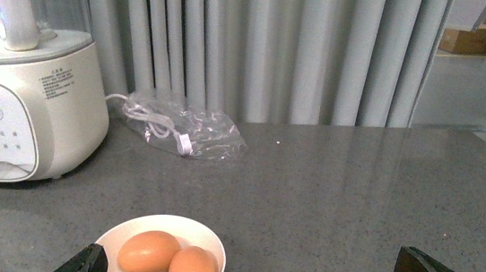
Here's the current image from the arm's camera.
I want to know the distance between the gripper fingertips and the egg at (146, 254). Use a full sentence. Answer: From the fingertips, the distance to the egg at (146, 254) comes to 0.237 meters.
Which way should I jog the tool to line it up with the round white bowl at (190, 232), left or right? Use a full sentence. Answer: With respect to the fingers, the round white bowl at (190, 232) is located on the left.
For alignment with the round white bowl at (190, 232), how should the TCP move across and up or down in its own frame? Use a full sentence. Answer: To line the gripper up with the round white bowl at (190, 232) in its own frame, it should move 0.033 meters to the left and 0.154 meters down.
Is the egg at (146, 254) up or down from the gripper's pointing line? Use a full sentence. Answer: For pointing at the egg at (146, 254), the required vertical shift in gripper coordinates is down.
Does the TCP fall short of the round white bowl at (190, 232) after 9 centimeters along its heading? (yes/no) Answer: Yes.
